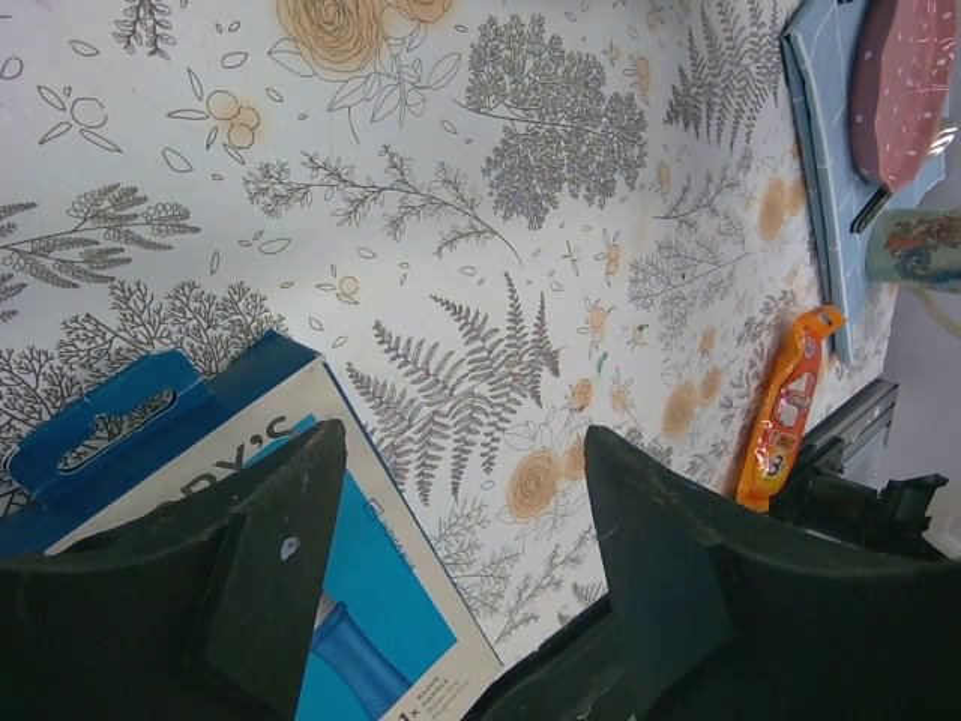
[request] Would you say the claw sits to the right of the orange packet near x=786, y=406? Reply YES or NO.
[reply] NO
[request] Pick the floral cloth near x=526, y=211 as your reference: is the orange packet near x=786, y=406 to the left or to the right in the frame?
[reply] right
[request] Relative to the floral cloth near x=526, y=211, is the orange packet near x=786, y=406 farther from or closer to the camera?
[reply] farther
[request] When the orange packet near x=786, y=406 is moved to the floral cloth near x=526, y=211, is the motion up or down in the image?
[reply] up
